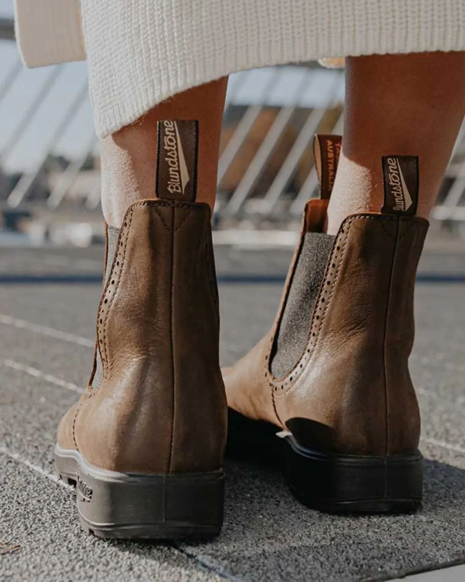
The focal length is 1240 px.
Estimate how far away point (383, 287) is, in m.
0.770
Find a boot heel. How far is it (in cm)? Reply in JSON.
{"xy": [143, 501], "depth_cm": 70.2}
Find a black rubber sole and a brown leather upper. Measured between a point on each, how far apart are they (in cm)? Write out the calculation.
Black rubber sole: pixel (332, 472), depth ~ 76.3 cm
Brown leather upper: pixel (156, 351), depth ~ 72.1 cm
Offset across the image ~ 13.1 cm
Depth offset = 76.3 - 72.1 = 4.2 cm
Total distance = sqrt(offset across the image**2 + depth offset**2) = sqrt(13.1**2 + 4.2**2) = 13.8 cm
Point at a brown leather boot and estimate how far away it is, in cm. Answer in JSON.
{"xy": [343, 360], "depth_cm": 77.2}
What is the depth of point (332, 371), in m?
0.775
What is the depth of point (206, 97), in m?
0.734
